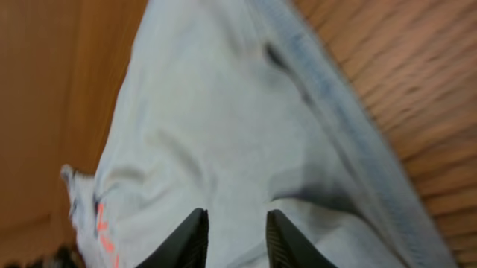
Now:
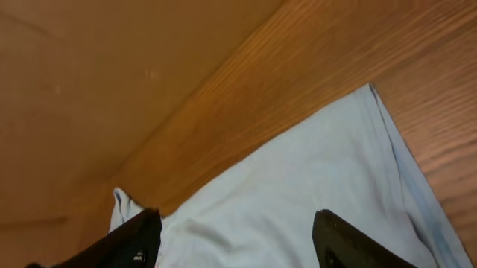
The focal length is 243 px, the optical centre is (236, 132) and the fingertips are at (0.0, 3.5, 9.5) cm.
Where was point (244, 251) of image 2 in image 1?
[155, 175]
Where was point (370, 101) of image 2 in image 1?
out of view
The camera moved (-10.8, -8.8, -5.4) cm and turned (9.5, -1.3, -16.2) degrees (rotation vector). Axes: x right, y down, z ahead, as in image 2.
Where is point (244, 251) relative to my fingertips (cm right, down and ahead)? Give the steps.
Match in image 1: (155, 175)
Lens distortion: small
With the camera's turn undone = (155, 175) rotated by (-9.5, 1.3, 16.2) degrees = (143, 192)
Shift in x = 143 - 244 = -101 px
Pixels from centre = 143 - 236 = -93 px
Depth = (focal length × move right - pixels from centre × move ahead) / shift = (243 × (-10.8) - (-93) × (-5.4)) / (-101) = (-2624.4 - 502.2) / (-101) = -3126.6 / (-101) = 31.0 cm
Right of the camera ≈ 1.1 cm
Down from the camera ≈ 15.3 cm
From the fingertips = (right, down, depth) - fingertips = (1.1, 15.3, 31.0) - (0.0, 3.5, 9.5) = (1.1, 11.8, 21.5) cm
Between the fingers? no
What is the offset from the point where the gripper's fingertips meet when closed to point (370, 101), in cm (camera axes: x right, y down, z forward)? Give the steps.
Match in image 1: out of view, so can't triangulate
Depth by eye ≈ 23.3 cm
Right of the camera ≈ 13.0 cm
Down from the camera ≈ -3.0 cm
From the fingertips = (right, down, depth) - fingertips = (13.0, -3.0, 23.3) - (0.0, 3.5, 9.5) = (13.0, -6.5, 13.8) cm
Between the fingers? no
